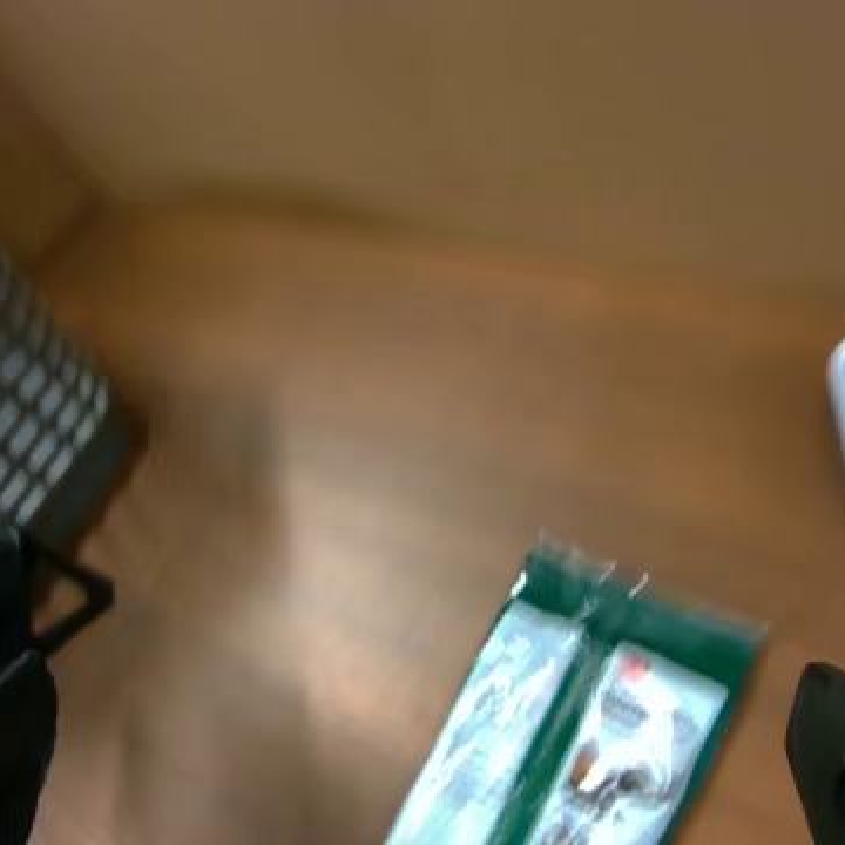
> Up or down in my own frame, to aim at the package at pixel [573, 752]? Reply in plain English.
In my own camera frame, to point at the package at pixel [573, 752] I have to go down.
> Forward distance along the tool axis, fingertips to the package at pixel [573, 752]? Reply in plain English.
Looking down the gripper's axis, the fingertips are behind the package at pixel [573, 752] by 0.227 m.
> Operator check: the package at pixel [573, 752] left or right of TCP? Reply in plain English.
The package at pixel [573, 752] is positioned to the gripper's right.
